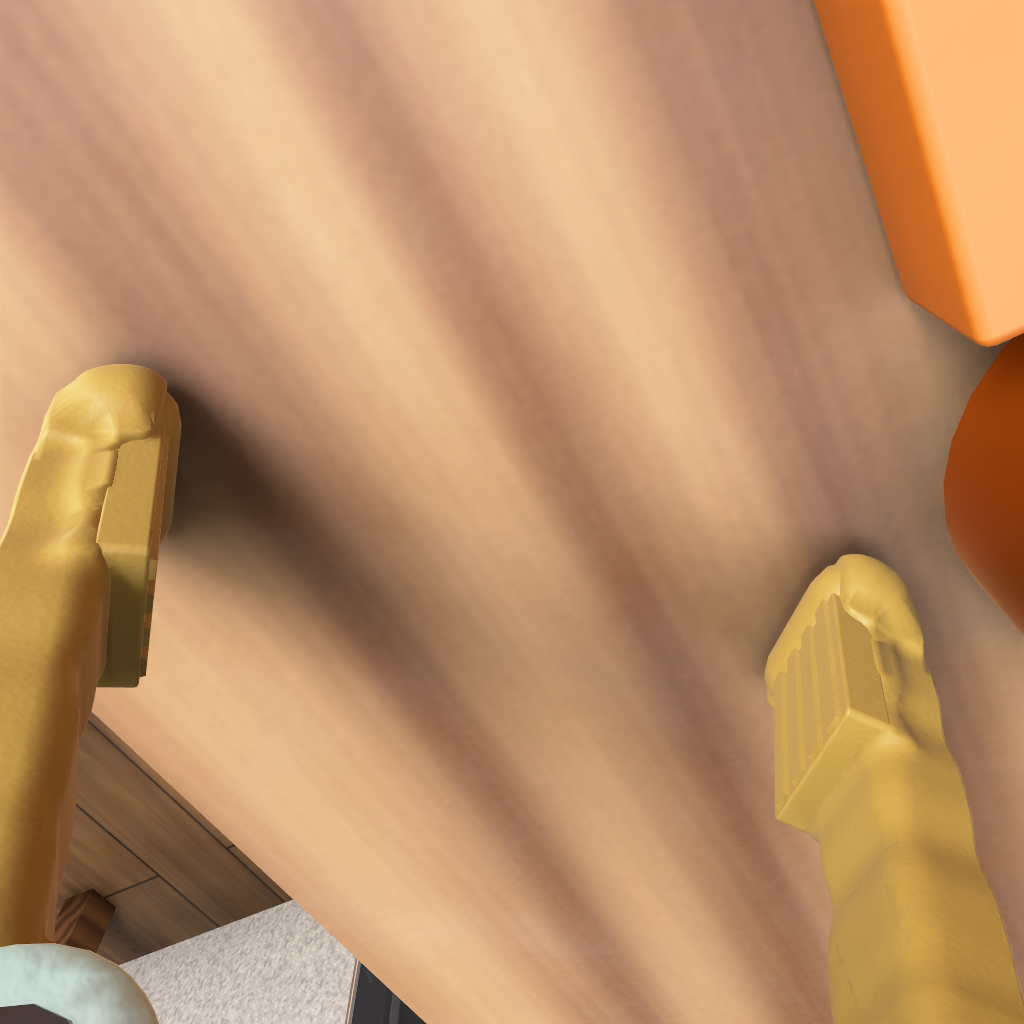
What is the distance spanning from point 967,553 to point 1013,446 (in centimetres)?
2.4

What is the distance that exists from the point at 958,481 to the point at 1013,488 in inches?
0.57

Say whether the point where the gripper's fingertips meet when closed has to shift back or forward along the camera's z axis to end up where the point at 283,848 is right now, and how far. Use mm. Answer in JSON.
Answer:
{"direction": "forward", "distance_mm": 38}

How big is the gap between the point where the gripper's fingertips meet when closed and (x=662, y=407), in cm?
3.4

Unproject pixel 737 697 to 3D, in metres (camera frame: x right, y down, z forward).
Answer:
(0.042, 0.034, 0.154)

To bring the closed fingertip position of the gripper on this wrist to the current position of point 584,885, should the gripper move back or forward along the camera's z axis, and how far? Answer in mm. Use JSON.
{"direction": "forward", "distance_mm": 45}

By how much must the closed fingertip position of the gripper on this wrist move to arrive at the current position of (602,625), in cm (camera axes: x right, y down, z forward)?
(1.8, 1.5, 0.9)

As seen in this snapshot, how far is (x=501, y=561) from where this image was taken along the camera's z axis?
0.138 m

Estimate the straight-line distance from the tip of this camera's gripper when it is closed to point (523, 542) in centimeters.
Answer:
0.4

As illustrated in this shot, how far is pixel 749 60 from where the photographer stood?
0.335 feet

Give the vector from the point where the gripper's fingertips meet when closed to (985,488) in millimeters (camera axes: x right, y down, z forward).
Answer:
(70, -8, -17)

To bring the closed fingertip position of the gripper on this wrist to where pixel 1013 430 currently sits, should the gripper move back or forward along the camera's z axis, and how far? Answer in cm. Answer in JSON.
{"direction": "back", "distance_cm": 2.2}

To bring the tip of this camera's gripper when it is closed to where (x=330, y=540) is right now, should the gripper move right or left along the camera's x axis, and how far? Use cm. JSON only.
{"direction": "left", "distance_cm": 2.8}

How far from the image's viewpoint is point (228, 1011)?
1.039 metres

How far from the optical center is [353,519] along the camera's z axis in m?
0.134

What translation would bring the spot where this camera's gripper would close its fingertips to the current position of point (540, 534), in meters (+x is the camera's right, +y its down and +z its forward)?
(0.007, -0.001, 0.000)

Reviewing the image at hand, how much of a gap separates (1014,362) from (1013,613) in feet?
0.118

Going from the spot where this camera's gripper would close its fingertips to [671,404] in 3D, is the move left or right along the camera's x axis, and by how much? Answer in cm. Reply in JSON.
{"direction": "right", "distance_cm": 2.6}

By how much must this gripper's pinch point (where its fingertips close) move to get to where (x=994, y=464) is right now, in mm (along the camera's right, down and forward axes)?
(70, -11, -19)

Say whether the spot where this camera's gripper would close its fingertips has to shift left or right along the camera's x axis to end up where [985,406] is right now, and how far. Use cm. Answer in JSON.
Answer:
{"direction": "right", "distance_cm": 7.1}
